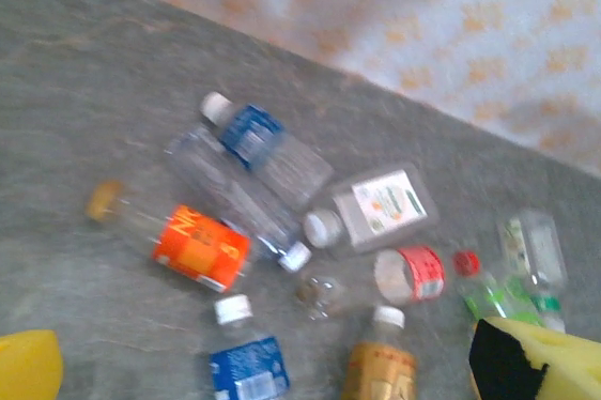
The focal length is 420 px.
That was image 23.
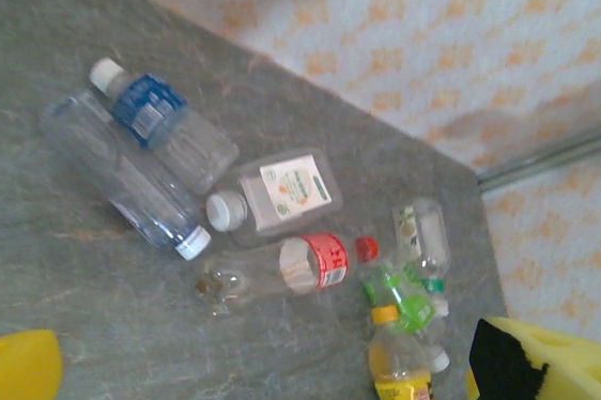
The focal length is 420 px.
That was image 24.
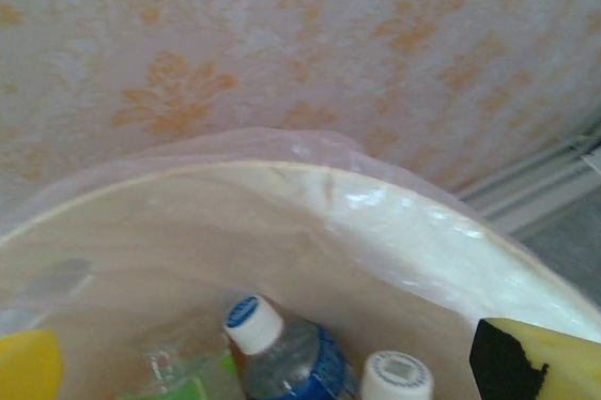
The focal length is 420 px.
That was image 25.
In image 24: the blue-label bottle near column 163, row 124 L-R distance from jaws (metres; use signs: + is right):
-0.095
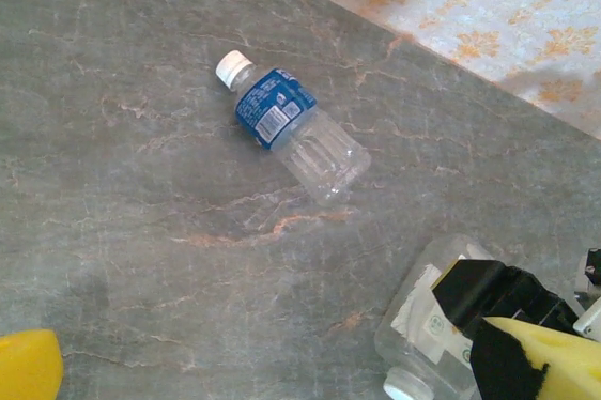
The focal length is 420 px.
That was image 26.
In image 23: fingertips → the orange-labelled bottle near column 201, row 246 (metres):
0.286
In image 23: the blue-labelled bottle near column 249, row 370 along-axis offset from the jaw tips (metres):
0.175
